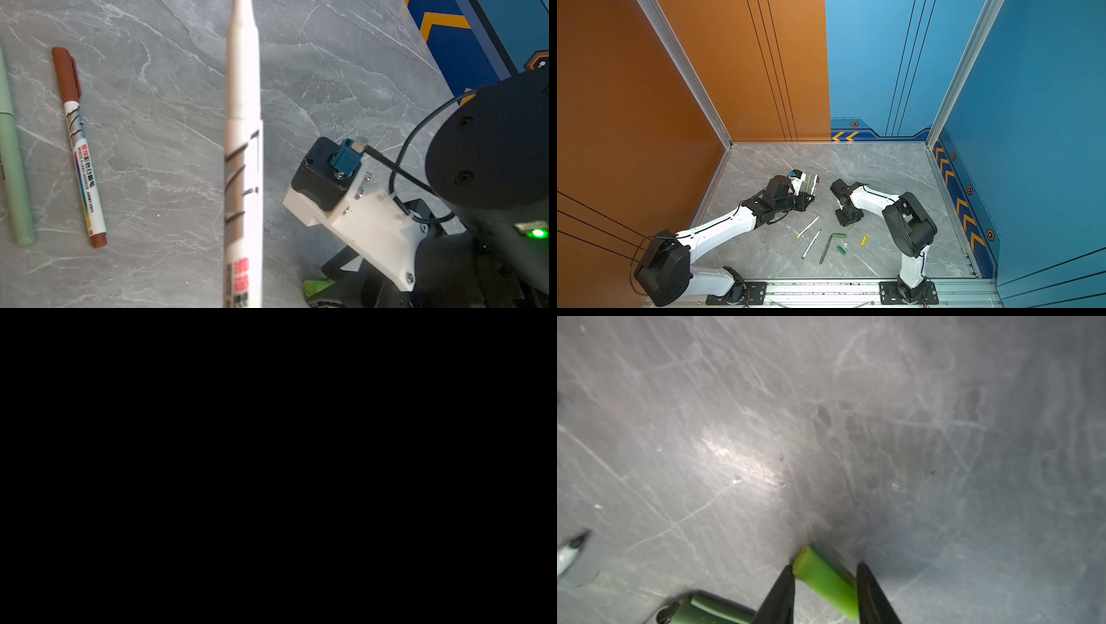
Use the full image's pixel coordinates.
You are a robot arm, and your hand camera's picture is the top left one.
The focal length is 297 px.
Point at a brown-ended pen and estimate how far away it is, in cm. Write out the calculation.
Position in the image: (80, 144)
Endpoints: (62, 48), (101, 247)
Size in the image = sqrt((101 - 62)^2 + (247 - 48)^2) = 203 px
True size ≈ 14.1 cm
Distance from the camera = focal length * true size / size in the image = 297 * 14.1 / 203 = 20.6 cm
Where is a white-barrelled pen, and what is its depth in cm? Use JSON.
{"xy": [243, 153], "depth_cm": 7.3}
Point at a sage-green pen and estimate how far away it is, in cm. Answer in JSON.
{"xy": [6, 136], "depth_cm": 18.8}
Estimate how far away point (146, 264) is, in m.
0.213
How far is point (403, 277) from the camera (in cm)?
17.6
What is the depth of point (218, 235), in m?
0.245
